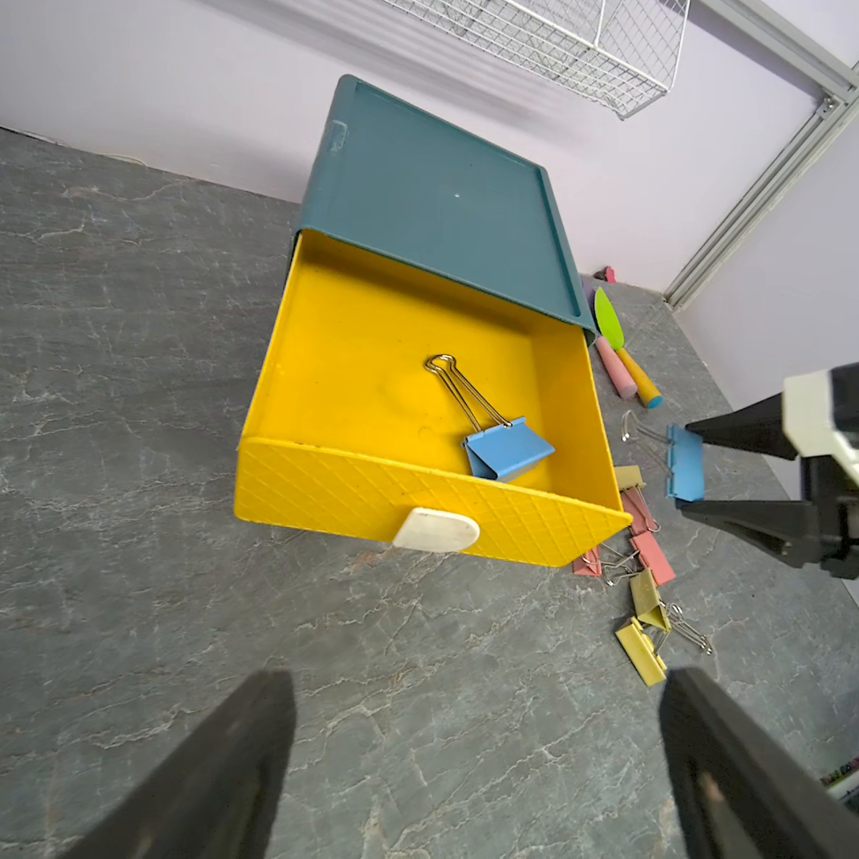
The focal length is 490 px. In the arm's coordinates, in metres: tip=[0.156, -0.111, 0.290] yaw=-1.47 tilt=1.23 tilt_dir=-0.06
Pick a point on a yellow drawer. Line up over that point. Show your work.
Yellow drawer: at (354, 431)
Spot straight below the gripper: (265, 818)
Gap right in the picture ≈ -0.015 m (as if seen from straight overhead; perspective puts the point's pixel right of the landing spot)
Gap up in the picture ≈ 0.143 m
Picture right, in the arm's axes = (cos(yaw), sin(yaw)) = (cos(-1.47), sin(-1.47)) = (0.101, -0.995)
Picture up, in the arm's axes = (-sin(yaw), cos(yaw)) = (0.995, 0.101)
Move = gap right · picture right + gap up · picture up = -0.015 · (0.101, -0.995) + 0.143 · (0.995, 0.101) = (0.141, 0.029) m
New position = tip + move = (0.156, -0.111) + (0.141, 0.029) = (0.297, -0.082) m
Length of the move = √(0.141² + 0.029²) = 0.144 m
Already lined up (within 0.02 m)? 0.144 ≥ 0.02, so no
